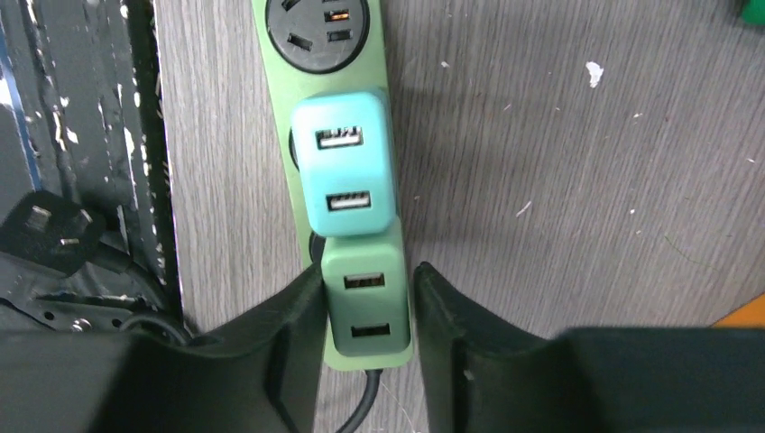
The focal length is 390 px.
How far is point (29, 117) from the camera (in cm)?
18.7
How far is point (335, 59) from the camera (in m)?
0.138
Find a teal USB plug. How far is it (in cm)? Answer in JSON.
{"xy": [341, 121], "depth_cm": 10.4}
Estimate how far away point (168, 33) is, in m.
0.170
